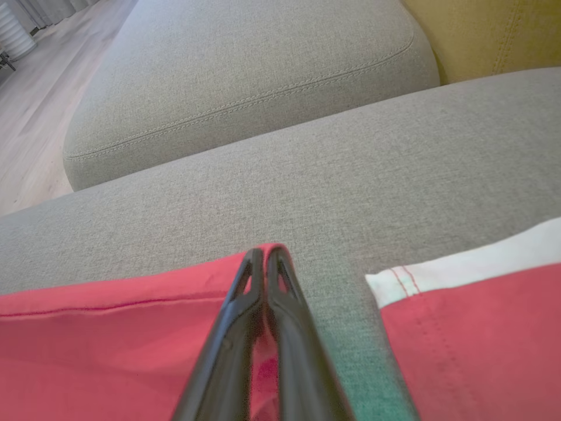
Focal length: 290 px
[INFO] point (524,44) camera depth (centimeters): 30.7
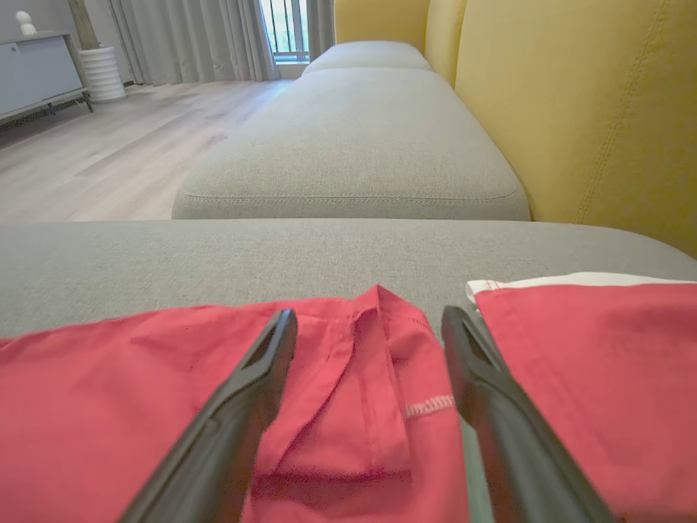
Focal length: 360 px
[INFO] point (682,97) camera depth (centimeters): 36.6
